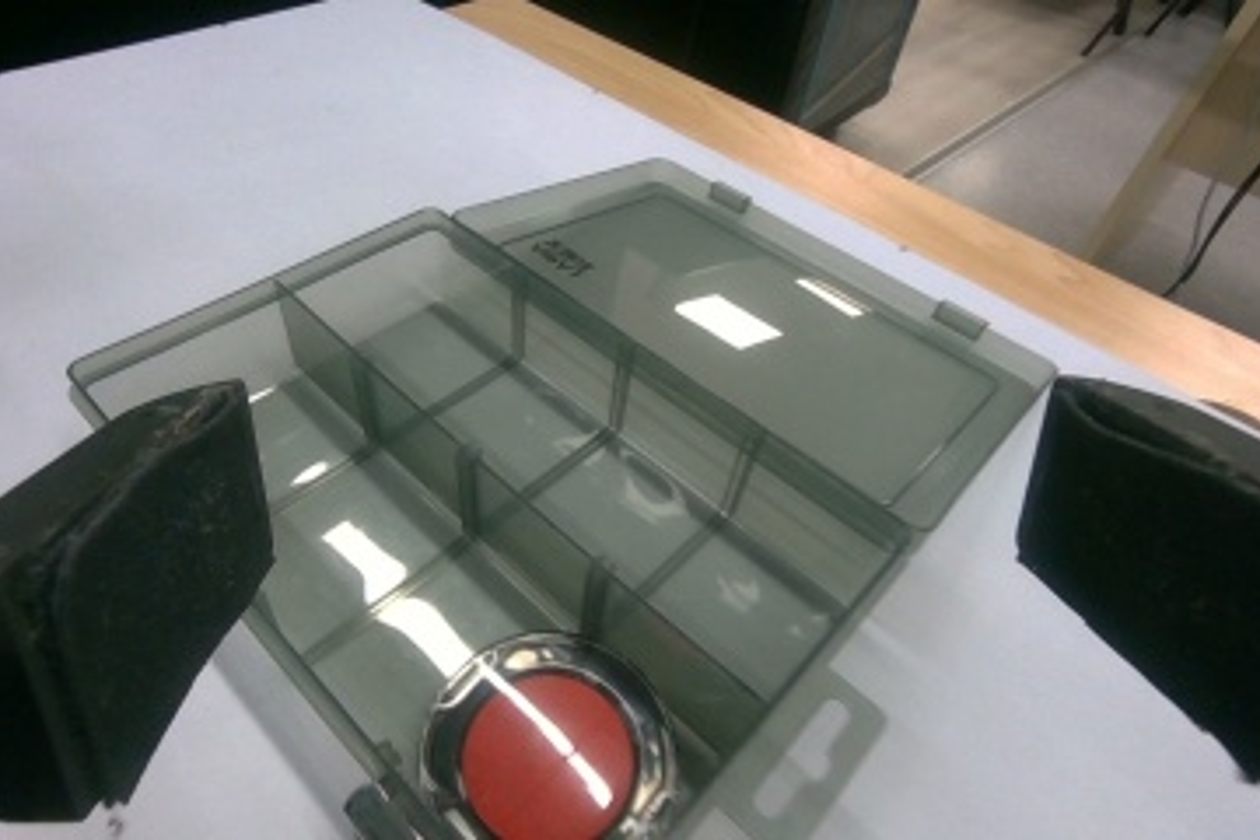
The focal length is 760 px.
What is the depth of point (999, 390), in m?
0.284
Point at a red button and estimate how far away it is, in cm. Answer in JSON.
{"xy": [547, 747], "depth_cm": 18.0}
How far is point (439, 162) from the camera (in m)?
0.380
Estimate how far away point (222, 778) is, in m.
0.179
